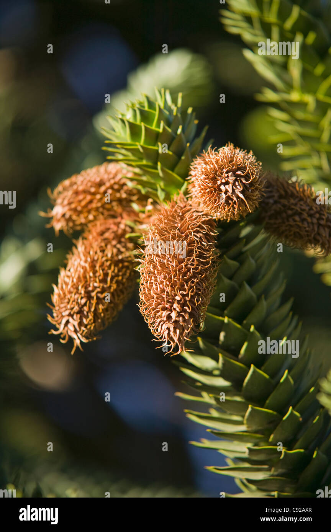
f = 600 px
What width must the gripper clear to close on the spiky brown cone at (177, 272)? Round it. Answer: Looks like 5 centimeters.
i need the depth for the spiky brown cone at (177, 272)
Round it. Answer: The depth is 40 centimeters.
Estimate the actual length of the spiky brown cone at (177, 272). Round it. Answer: I make the spiky brown cone at (177, 272) about 10 centimeters.
